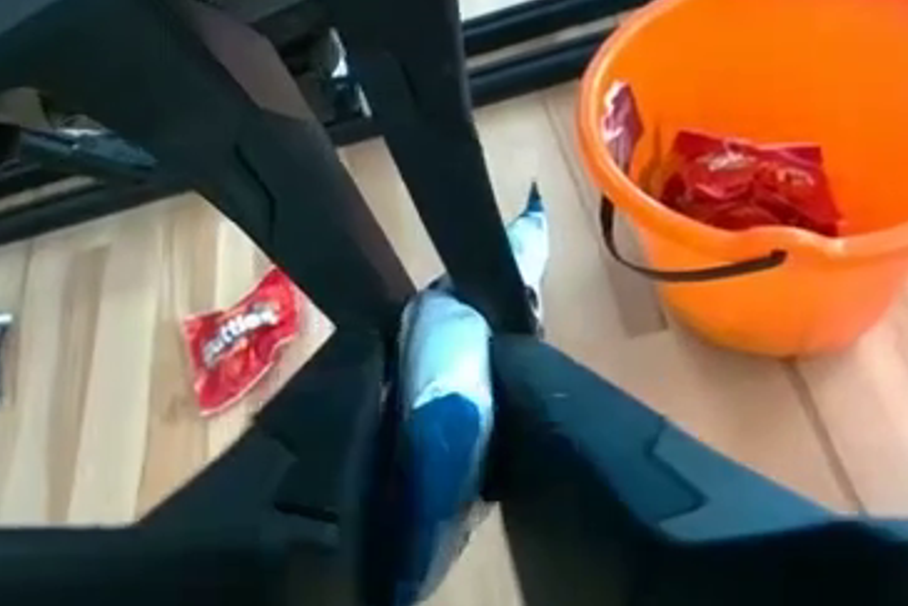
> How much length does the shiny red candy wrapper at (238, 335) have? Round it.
7 centimetres
